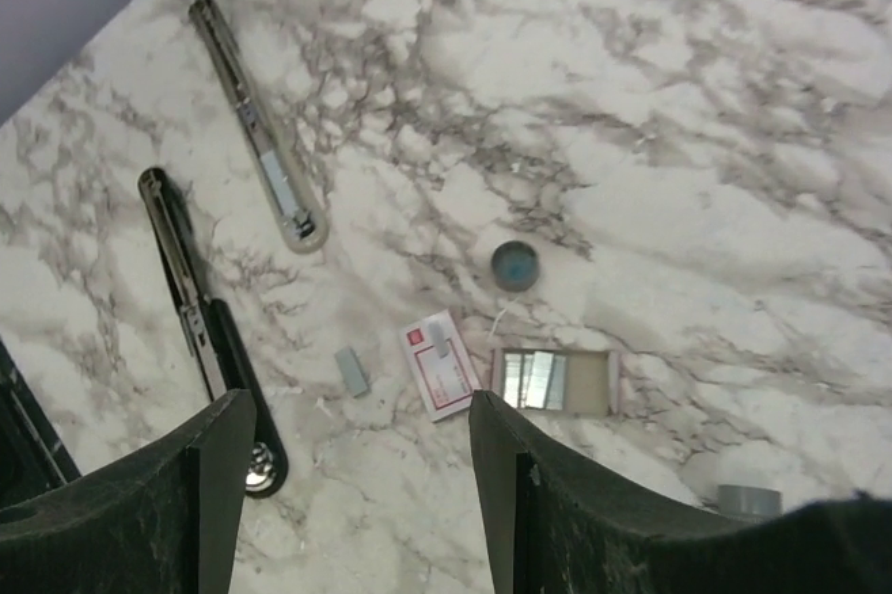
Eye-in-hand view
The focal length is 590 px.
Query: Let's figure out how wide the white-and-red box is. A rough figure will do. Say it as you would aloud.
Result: Four centimetres
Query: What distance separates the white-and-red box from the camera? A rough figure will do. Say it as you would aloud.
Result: Forty centimetres
